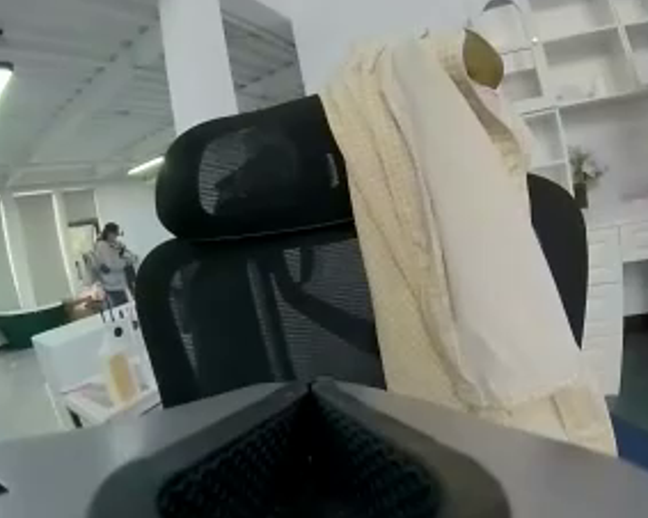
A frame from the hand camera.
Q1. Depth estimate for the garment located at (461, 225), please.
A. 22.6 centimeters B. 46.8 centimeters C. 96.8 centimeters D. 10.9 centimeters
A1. A

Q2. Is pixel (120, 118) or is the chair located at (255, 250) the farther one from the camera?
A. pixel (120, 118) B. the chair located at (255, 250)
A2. A

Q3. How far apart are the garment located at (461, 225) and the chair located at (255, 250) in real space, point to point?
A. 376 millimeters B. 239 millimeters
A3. B

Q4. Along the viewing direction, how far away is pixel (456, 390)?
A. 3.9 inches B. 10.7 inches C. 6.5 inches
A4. B

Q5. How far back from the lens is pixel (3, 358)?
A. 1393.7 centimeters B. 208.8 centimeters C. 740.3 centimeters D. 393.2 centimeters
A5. D

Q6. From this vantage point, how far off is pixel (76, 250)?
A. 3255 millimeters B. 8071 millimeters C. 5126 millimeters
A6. C

